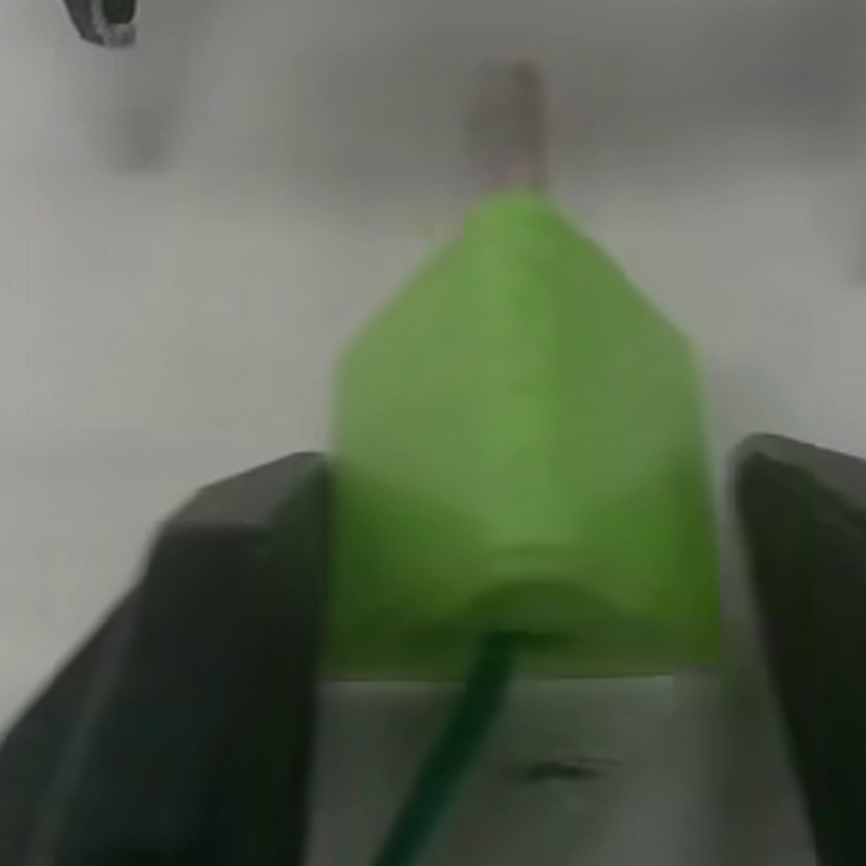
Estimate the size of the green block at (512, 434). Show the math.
Actual size ≈ 3.1 cm
Endpoints: (334, 434), (703, 434)
Apparent size = 703 - 334 = 369 px
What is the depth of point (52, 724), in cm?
6.5
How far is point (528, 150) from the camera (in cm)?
11.8
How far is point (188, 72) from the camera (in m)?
0.121
